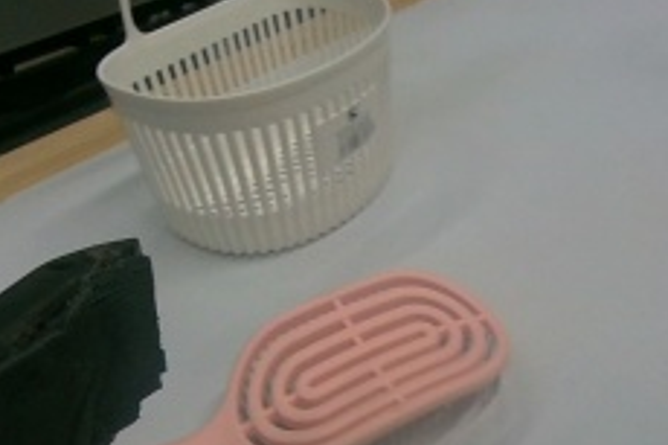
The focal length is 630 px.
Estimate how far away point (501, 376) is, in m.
0.277
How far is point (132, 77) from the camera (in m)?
0.328
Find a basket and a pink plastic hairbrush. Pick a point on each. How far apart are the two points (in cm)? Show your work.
Basket: pixel (230, 161), depth ≈ 30.1 cm
Pink plastic hairbrush: pixel (384, 350), depth ≈ 25.3 cm
Offset in the image plane ≈ 11.1 cm
Depth offset = 30.1 - 25.3 = 4.8 cm
Total distance = √(offset in the image plane² + depth offset²) = √(11.1² + 4.8²) = 12.1 cm
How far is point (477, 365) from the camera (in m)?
0.244
